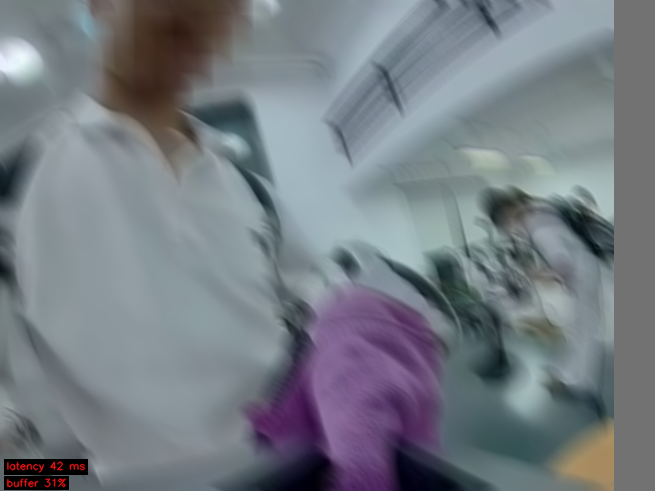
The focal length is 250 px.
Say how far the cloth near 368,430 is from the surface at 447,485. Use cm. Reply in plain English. Around 3 centimeters.
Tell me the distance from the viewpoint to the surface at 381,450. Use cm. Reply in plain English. About 7 centimeters from the camera.
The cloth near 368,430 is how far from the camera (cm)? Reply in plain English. I'd say 7 centimeters.
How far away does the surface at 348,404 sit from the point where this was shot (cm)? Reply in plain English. The depth is 8 centimeters.
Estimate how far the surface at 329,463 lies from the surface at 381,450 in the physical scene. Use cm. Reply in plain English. Straight line: 2 centimeters.
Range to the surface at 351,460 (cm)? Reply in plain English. It's about 6 centimeters away.
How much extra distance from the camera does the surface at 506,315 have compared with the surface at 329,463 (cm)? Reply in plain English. The surface at 506,315 is farther by 221 centimeters.
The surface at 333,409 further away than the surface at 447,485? Yep
